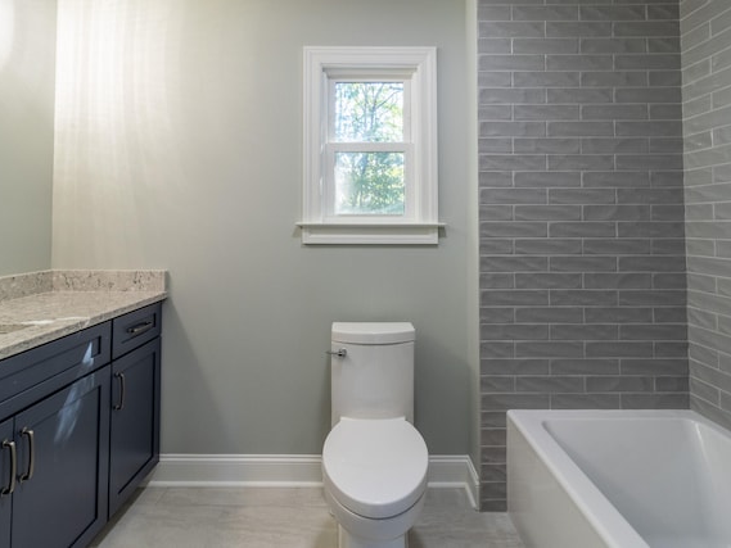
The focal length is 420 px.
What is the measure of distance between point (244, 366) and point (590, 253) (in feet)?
5.46

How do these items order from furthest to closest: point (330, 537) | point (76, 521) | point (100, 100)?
point (100, 100)
point (330, 537)
point (76, 521)

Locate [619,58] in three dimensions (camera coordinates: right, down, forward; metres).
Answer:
(1.10, -0.93, 1.83)

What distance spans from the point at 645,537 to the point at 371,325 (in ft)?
4.19

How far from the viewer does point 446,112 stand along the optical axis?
2.05 meters

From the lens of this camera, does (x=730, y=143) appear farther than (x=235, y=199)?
No

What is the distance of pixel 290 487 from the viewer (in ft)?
6.60

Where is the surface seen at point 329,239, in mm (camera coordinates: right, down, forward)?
(-175, -167, 2036)

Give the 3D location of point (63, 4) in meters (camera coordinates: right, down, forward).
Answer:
(-1.46, -1.31, 2.03)

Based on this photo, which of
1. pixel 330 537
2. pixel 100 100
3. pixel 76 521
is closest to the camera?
pixel 76 521

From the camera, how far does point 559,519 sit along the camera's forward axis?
1285 millimetres

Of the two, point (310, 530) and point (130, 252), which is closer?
point (310, 530)

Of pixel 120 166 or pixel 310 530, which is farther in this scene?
pixel 120 166

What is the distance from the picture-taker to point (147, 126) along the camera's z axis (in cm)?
203

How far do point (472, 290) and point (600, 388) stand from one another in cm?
68

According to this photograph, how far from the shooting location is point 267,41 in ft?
6.69

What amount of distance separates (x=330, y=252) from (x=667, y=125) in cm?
158

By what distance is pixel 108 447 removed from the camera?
158cm

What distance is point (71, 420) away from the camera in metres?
1.36

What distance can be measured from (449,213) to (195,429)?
161 cm

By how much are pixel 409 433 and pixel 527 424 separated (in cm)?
48

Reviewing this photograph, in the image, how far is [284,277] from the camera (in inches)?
80.7

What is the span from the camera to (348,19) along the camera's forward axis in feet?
6.71
